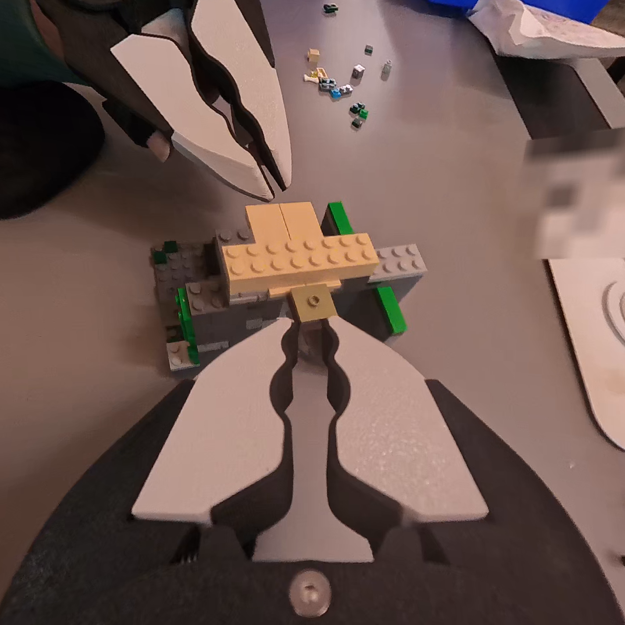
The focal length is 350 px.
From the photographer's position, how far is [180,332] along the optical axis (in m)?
0.216

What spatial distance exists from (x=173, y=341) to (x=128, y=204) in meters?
0.118

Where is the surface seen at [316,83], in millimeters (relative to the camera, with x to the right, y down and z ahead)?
(4, -228, 382)

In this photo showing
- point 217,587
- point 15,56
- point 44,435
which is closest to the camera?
point 217,587

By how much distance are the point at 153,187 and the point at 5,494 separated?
0.700 ft

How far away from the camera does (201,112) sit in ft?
0.596

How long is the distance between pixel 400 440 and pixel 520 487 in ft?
0.078

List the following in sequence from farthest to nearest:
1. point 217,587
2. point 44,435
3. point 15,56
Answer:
point 15,56 > point 44,435 > point 217,587

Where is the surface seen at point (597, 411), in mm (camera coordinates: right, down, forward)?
(207, 74, 253)

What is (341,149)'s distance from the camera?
0.341 meters

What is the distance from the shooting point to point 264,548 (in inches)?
6.78

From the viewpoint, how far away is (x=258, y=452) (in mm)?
72

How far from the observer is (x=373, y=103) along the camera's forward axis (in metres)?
0.387

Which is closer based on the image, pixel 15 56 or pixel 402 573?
pixel 402 573

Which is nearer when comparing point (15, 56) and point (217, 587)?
point (217, 587)

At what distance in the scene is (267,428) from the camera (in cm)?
7.8

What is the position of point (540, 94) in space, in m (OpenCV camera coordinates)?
(0.284, -0.269, 0.474)

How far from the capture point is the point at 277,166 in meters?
0.196

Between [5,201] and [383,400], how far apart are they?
0.268 metres

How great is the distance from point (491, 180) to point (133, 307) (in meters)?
0.348

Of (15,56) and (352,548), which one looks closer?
(352,548)

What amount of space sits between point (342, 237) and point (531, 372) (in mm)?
199

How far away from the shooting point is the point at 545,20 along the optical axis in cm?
45.9
